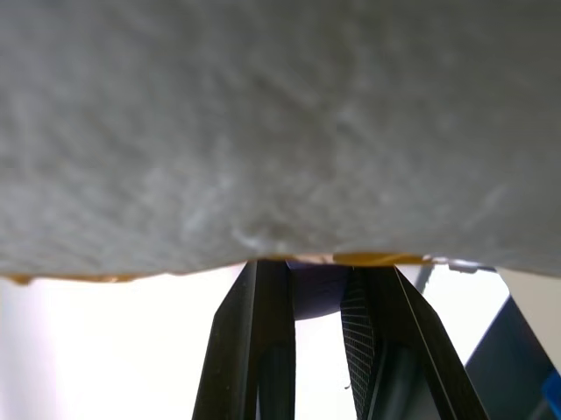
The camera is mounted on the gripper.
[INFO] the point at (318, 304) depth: 3.2 inches
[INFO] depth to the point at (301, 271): 3.0 inches
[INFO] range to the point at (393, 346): 2.4 inches
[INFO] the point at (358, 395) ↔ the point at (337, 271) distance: 1.0 inches
